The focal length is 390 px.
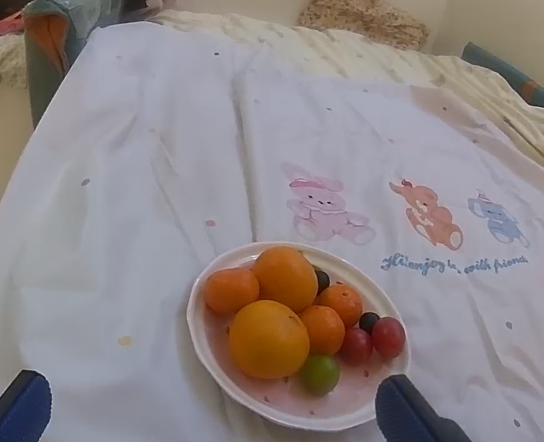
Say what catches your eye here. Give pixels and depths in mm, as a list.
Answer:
- plate [287,415]: 244 mm
- dark grape [323,278]: 362 mm
- white sheet [117,214]: 351 mm
- green fruit [319,374]: 277 mm

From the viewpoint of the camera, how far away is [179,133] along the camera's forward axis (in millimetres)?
520

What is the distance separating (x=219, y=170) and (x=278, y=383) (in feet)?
0.926

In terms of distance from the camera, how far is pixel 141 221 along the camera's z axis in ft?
1.198

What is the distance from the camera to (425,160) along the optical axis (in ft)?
2.170

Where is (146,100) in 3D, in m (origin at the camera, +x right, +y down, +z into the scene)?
(-0.185, -0.189, 0.548)

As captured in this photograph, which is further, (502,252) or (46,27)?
(502,252)

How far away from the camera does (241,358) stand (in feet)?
0.851

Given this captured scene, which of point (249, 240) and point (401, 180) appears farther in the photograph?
point (401, 180)

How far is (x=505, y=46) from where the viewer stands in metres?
1.414

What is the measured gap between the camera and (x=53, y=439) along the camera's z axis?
0.589ft

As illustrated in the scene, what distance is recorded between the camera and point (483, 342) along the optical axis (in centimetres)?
36.4

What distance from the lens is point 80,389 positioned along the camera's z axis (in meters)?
0.210

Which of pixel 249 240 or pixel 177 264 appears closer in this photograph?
pixel 177 264

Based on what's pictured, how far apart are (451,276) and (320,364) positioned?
0.793 ft

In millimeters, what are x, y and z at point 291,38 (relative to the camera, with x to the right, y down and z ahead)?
(77, -562, 1092)

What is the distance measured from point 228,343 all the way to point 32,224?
222 millimetres

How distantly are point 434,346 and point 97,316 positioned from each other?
312 millimetres
